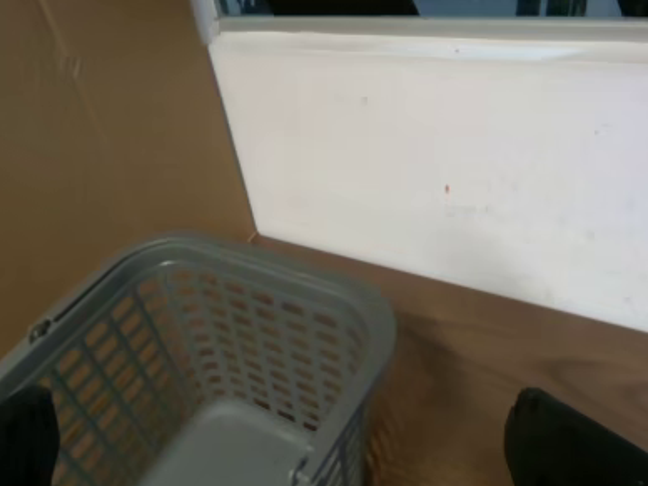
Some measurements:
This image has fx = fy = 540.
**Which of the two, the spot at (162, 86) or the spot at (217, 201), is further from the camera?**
the spot at (217, 201)

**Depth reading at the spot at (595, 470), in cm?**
7 cm

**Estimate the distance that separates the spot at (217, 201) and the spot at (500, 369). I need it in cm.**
48 cm

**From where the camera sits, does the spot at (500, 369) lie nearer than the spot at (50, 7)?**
no

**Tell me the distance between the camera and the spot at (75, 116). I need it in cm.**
60 cm

